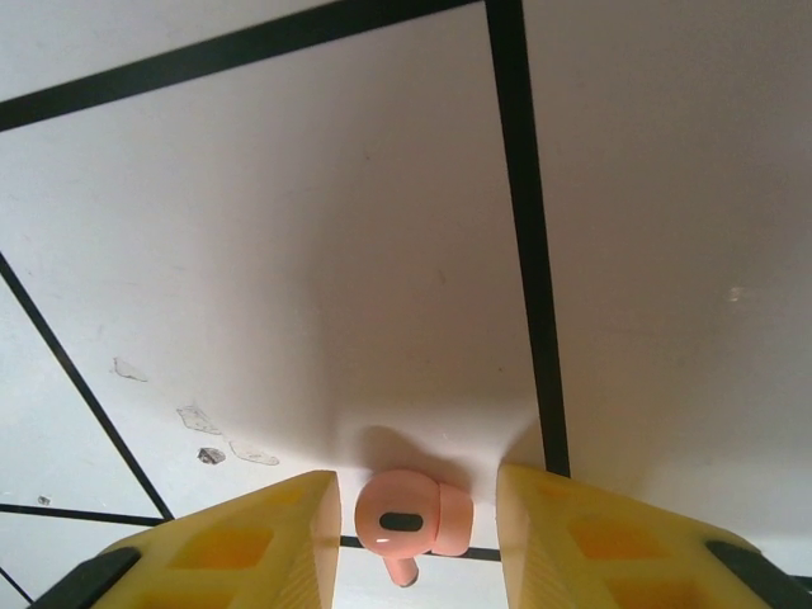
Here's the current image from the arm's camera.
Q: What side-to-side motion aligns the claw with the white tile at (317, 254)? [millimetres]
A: About 16 millimetres to the left.
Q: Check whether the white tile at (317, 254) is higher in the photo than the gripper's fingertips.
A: Yes.
